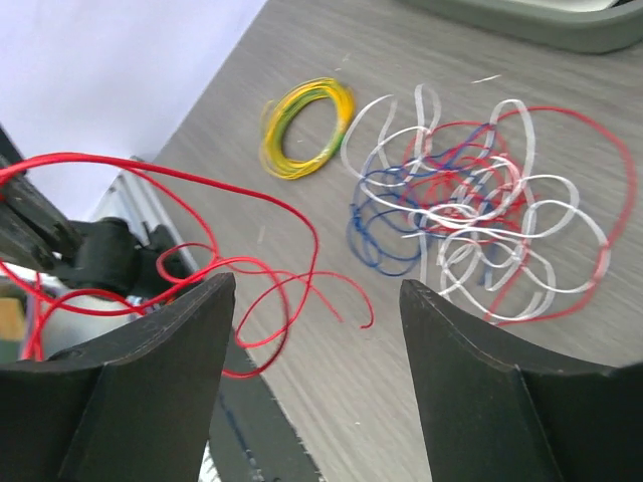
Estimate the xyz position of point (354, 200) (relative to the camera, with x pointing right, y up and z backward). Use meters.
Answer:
(0.033, 0.042, -0.416)

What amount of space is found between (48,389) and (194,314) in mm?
54

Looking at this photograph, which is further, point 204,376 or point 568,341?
point 568,341

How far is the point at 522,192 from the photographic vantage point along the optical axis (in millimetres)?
321

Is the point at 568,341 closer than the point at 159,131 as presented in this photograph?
Yes

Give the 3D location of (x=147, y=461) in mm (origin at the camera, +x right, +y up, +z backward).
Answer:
(-36, -45, -80)

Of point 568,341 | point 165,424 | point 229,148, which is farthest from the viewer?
point 229,148

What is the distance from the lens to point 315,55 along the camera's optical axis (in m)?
0.519

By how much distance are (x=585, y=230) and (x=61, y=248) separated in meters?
0.472

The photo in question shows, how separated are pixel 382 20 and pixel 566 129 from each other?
0.263 m

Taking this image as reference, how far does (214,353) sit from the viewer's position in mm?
122

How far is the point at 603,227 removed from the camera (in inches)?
11.13

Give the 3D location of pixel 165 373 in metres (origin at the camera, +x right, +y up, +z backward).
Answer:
(-0.034, -0.029, -0.085)

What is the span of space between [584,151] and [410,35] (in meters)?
0.234

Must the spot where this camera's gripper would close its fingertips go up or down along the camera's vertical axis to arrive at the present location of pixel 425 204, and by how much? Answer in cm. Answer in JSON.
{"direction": "up", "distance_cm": 5.2}

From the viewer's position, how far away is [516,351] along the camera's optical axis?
78 millimetres

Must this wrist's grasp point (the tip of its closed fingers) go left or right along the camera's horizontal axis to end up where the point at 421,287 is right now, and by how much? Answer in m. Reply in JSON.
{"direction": "right", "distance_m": 0.035}

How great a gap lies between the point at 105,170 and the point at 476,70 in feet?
2.123

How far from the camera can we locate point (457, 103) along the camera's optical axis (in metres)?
0.379

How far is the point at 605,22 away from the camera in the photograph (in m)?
0.266

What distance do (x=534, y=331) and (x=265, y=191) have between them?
0.337 meters

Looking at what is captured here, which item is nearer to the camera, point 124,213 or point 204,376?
point 204,376

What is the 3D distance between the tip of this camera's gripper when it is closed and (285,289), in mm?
288

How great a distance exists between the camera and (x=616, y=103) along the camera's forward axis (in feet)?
0.987

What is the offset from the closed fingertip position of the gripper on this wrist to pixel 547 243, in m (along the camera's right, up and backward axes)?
(0.175, 0.016, -0.151)

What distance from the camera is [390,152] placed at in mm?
408

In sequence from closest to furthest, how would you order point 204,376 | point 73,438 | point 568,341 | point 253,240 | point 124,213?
point 73,438
point 204,376
point 568,341
point 253,240
point 124,213
